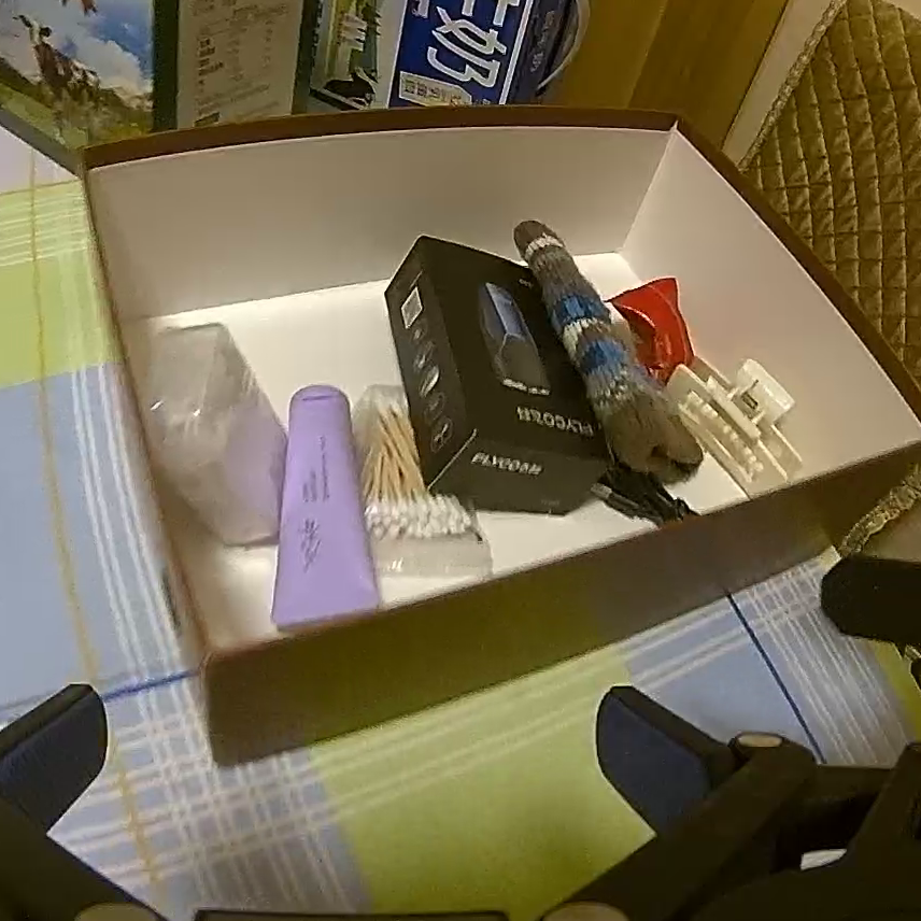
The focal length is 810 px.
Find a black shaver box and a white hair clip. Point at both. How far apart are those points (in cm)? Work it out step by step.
Black shaver box: pixel (487, 388), depth: about 34.2 cm
White hair clip: pixel (740, 415), depth: about 37.9 cm
Gap across the image: about 14.1 cm
Depth gap = 37.9 - 34.2 = 3.7 cm
Distance = sqrt(gap across the image^2 + depth gap^2) = sqrt(14.1^2 + 3.7^2) = 14.6 cm
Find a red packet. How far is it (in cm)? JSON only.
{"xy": [660, 324], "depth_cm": 42.4}
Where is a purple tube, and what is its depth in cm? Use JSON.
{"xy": [321, 507], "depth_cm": 33.5}
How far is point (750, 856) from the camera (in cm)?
7.1
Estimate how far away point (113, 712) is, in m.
0.307
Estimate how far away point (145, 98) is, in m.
0.384
